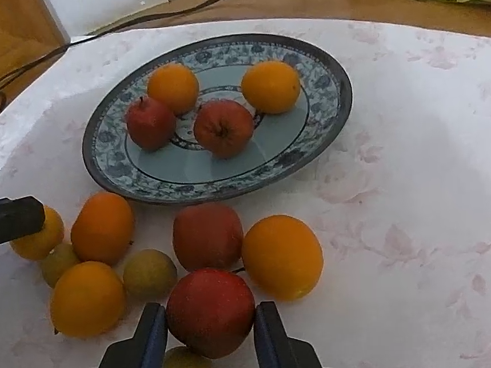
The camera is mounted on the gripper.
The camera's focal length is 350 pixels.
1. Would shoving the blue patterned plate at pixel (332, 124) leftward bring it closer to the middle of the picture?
yes
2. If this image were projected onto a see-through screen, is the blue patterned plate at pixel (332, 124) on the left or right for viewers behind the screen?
left
